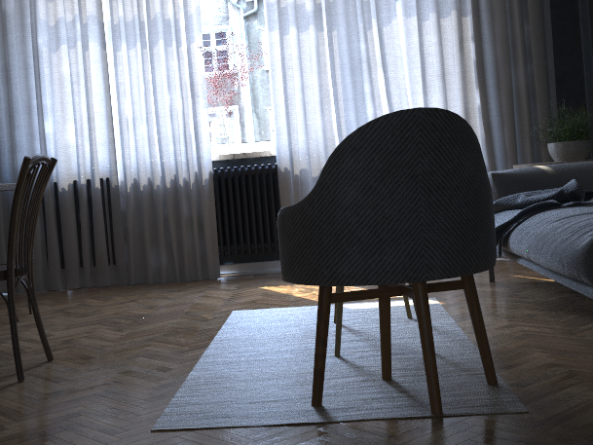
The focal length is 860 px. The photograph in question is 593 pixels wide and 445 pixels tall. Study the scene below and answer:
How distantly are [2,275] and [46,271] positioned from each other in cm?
284

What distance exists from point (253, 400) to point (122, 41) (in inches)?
147

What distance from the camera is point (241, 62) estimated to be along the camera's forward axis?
5.88 meters

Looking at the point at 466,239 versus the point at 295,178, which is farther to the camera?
the point at 295,178

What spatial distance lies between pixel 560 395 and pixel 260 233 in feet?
11.5

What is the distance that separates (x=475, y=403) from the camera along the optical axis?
241cm

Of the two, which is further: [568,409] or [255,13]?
[255,13]

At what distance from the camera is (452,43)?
5.63 metres

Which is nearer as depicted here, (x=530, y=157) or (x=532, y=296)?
(x=532, y=296)

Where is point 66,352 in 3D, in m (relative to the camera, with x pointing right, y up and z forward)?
(-0.96, -0.54, 3.59)

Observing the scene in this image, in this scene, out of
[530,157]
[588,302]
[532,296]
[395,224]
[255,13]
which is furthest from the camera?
[255,13]

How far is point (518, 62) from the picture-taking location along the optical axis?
18.4 feet

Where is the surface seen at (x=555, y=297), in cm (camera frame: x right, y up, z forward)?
(119, -34, 407)

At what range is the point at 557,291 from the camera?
167 inches

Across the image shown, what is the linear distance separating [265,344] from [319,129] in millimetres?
2544

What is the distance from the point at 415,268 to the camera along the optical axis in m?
2.30

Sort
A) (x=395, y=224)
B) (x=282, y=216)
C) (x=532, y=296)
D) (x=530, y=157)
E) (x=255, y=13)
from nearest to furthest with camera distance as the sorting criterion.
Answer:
(x=395, y=224) → (x=282, y=216) → (x=532, y=296) → (x=530, y=157) → (x=255, y=13)

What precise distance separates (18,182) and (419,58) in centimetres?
329

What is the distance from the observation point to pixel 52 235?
582 centimetres

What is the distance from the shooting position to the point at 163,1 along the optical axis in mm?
5662

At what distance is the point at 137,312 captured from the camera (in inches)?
180

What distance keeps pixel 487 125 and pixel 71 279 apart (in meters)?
2.95

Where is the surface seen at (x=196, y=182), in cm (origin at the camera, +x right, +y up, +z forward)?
(-68, 27, 578)
